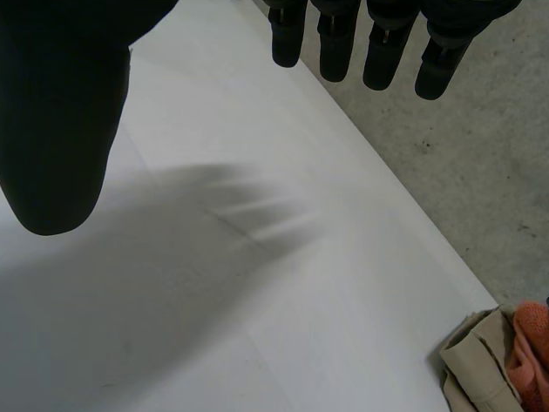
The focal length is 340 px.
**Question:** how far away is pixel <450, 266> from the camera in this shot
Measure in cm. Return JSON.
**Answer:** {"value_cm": 51.3}

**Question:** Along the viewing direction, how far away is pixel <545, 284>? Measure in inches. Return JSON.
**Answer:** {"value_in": 21.6}

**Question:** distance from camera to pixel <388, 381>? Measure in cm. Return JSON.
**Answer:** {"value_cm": 22.4}

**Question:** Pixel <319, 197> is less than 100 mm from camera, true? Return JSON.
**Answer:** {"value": false}

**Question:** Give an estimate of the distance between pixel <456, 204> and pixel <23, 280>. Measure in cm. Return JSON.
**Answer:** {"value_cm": 63.3}

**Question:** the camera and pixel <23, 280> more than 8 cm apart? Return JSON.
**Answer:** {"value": true}

